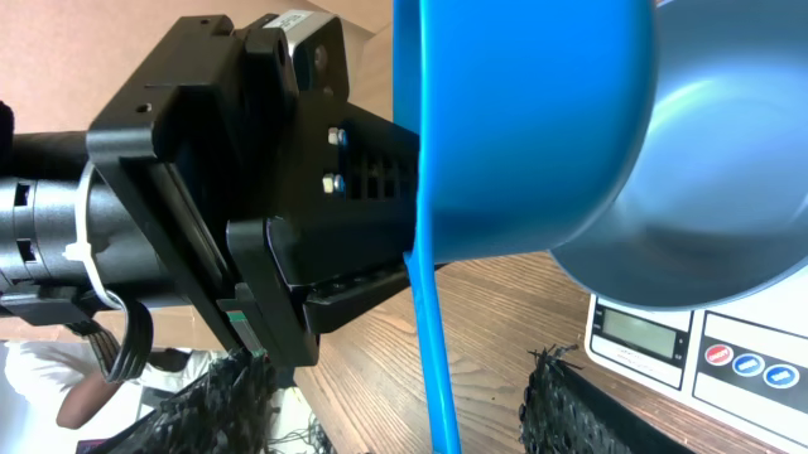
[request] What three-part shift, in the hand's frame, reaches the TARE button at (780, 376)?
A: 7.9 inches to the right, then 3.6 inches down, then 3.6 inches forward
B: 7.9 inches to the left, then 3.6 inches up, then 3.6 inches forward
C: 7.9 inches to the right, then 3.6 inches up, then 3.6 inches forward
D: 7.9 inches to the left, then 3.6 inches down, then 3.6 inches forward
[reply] A
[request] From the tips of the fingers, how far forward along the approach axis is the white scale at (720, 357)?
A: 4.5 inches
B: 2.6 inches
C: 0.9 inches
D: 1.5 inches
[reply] A
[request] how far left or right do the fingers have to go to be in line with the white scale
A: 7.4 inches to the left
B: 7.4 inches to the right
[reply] B
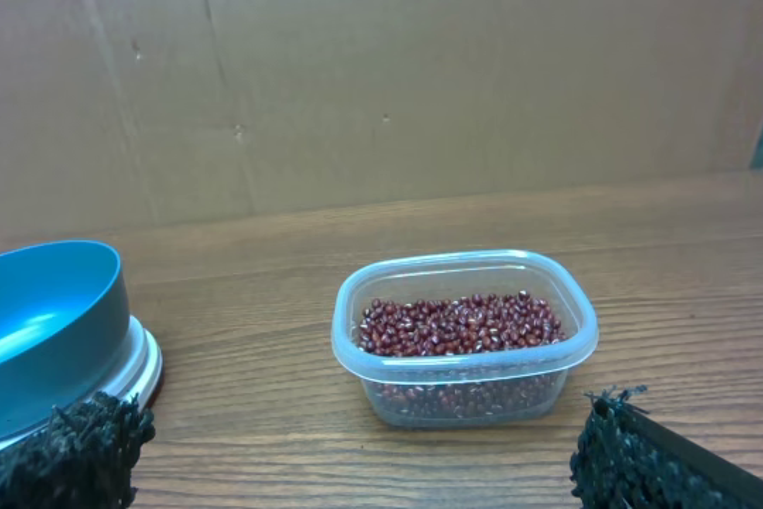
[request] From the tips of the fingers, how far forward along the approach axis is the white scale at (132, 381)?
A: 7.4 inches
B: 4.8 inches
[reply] A
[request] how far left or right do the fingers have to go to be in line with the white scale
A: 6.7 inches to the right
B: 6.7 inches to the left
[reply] B
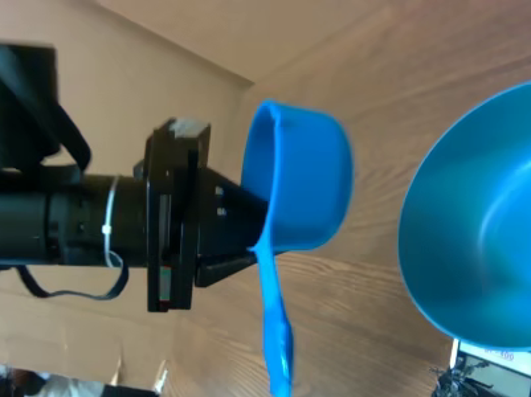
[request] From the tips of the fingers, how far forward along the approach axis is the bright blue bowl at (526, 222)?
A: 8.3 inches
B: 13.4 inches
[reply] A
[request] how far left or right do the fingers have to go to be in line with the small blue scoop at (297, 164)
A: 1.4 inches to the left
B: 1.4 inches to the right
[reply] B
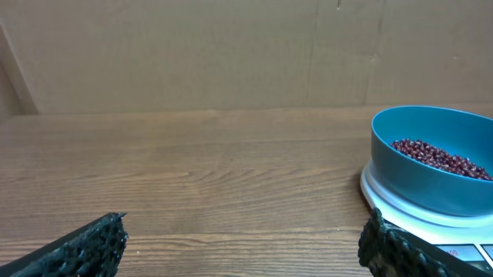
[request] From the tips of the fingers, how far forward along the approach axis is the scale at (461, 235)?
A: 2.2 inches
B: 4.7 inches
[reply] B
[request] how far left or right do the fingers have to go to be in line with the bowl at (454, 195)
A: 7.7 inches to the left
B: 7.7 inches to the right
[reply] B
